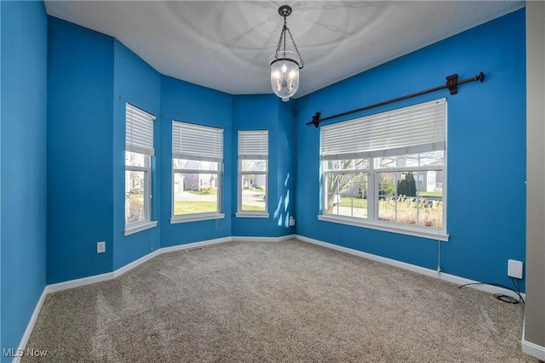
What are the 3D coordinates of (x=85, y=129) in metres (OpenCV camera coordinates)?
(-2.04, -0.57, 2.78)

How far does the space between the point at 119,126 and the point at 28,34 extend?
1.17 m

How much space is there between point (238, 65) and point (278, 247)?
2.90 meters

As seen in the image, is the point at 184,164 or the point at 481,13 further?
the point at 184,164

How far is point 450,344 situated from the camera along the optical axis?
70.2 inches

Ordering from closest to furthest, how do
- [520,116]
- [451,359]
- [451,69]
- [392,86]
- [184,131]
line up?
[451,359]
[520,116]
[451,69]
[392,86]
[184,131]

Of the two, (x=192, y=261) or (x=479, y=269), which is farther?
(x=192, y=261)

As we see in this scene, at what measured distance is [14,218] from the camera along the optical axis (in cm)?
168

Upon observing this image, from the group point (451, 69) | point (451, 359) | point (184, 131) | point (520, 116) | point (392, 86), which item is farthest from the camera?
point (184, 131)

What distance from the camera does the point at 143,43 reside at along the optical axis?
10.1 feet

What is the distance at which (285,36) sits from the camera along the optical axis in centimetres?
291

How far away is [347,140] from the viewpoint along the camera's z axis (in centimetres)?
405

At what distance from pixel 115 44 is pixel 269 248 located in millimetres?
3463

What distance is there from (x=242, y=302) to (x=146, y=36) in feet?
10.1

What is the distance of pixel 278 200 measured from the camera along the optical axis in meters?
4.74

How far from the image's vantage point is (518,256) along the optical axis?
2.44 meters

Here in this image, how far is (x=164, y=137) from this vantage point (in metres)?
3.99

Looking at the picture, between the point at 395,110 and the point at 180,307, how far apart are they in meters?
3.43

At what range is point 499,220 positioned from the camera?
2557 millimetres

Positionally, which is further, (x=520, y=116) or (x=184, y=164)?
(x=184, y=164)

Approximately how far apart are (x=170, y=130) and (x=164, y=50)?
1.22m

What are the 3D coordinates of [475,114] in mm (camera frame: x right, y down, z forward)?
(2164, -717, 2715)

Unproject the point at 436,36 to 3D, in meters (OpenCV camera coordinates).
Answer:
(1.87, -1.65, 2.91)
